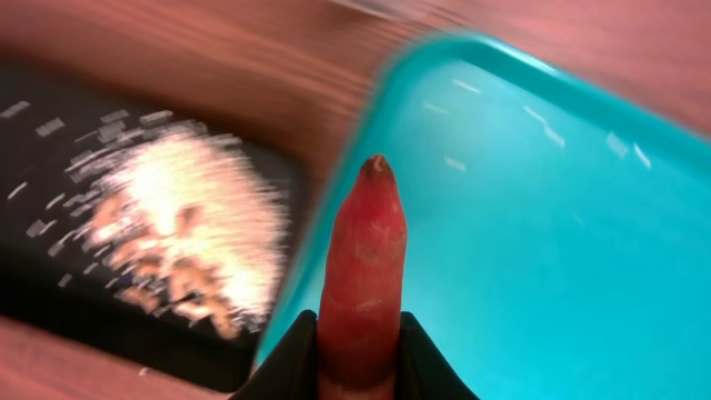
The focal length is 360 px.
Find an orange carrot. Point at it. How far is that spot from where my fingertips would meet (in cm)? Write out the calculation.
Where the fingertips would meet: pixel (352, 328), depth ≈ 9.5 cm
Orange carrot: pixel (359, 315), depth ≈ 7.8 cm
Forward = object depth − fingertip depth = 7.8 − 9.5 = -1.7 cm
Right of the fingertips ≈ 0.2 cm
Down from the fingertips ≈ -0.9 cm
Straight-line distance = √(forward² + right² + down²) = √((-1.7)² + 0.2² + (-0.9)²) = 1.9 cm
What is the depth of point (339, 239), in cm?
8.2
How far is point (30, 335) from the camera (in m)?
0.317
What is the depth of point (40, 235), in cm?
27.5
